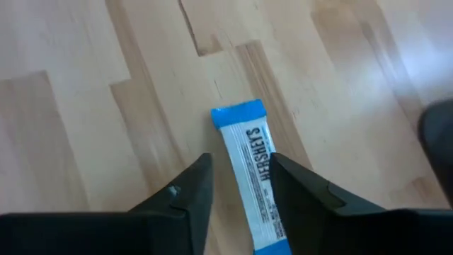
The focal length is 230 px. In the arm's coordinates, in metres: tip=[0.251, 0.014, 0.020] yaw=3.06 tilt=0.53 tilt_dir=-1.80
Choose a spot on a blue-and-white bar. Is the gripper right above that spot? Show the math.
Blue-and-white bar: at (253, 170)
Where the gripper would land: (240, 164)
Offset right in the picture ≈ 0.007 m
Offset up in the picture ≈ -0.003 m
Picture right, in the arm's axes = (cos(yaw), sin(yaw)) = (cos(3.06), sin(3.06)) = (-0.997, 0.082)
Picture up, in the arm's axes = (-sin(yaw), cos(yaw)) = (-0.082, -0.997)
Move = offset right * picture right + offset up * picture up = 0.007 * (-0.997, 0.082) + (-0.003) * (-0.082, -0.997) = (-0.007, 0.004) m
New position = tip + move = (0.251, 0.014) + (-0.007, 0.004) = (0.244, 0.018) m
Distance to move = sqrt((-0.007)^2 + 0.004^2) = 0.008 m
Lined up (within 0.02 m)? 0.008 < 0.02, so yes
